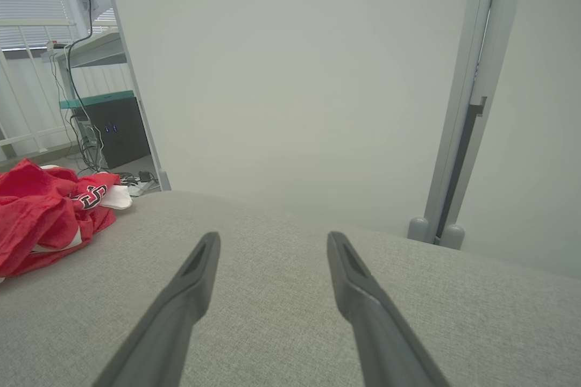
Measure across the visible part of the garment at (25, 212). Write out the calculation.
Real span ≈ 14.0 cm
Endpoints: (6, 172), (50, 264)
Span in pixels = √((50 - 6)² + (264 - 172)²) = 102 px
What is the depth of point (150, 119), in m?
1.024
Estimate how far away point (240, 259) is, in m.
0.321
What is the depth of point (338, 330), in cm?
22.1
